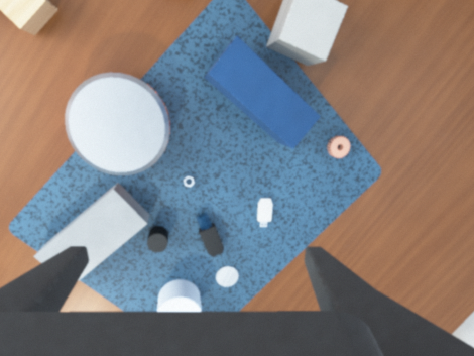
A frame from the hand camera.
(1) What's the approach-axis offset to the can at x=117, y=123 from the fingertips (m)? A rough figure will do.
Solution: 0.19
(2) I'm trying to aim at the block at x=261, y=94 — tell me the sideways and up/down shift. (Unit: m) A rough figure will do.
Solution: right 0.04, up 0.03
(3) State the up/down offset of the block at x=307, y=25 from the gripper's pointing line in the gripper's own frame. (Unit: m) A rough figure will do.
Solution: up 0.08
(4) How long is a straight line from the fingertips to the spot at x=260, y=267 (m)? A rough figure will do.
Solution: 0.28
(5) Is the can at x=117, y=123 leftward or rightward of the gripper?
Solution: left
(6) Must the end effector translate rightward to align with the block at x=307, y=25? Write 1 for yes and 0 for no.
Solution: 1
